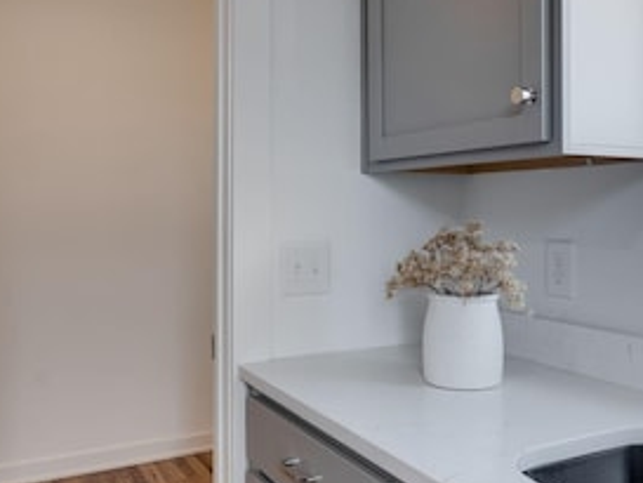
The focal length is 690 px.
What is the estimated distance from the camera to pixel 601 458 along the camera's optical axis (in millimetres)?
1070

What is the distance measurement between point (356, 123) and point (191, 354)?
2.12 metres

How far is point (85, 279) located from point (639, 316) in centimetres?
255

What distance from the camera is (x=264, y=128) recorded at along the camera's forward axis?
1542 mm

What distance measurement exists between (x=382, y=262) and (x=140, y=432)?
213cm

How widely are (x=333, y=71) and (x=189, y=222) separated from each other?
1949mm

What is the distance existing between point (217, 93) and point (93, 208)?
188cm

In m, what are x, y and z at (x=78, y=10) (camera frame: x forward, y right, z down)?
(3.14, -1.10, -1.05)

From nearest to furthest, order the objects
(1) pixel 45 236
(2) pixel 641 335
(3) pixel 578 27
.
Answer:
(3) pixel 578 27, (2) pixel 641 335, (1) pixel 45 236

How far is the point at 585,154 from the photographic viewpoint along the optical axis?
3.67 ft

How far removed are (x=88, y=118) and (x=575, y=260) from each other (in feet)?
8.01

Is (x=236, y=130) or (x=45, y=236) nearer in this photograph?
(x=236, y=130)

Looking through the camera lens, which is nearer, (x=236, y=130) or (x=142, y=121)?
(x=236, y=130)

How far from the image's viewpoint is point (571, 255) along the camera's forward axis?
1466 millimetres

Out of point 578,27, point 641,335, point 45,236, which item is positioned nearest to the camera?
point 578,27

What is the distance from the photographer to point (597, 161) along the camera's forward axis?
4.36 feet

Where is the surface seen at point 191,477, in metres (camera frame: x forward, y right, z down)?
(3.21, -0.58, 1.06)

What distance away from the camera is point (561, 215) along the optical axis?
1491mm

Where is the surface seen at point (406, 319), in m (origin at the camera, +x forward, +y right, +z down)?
(1.75, 0.22, 0.19)

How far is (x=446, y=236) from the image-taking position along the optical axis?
4.45ft

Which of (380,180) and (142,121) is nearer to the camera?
(380,180)

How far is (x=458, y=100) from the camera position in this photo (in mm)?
1321

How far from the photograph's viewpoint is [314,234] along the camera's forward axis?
5.33 feet
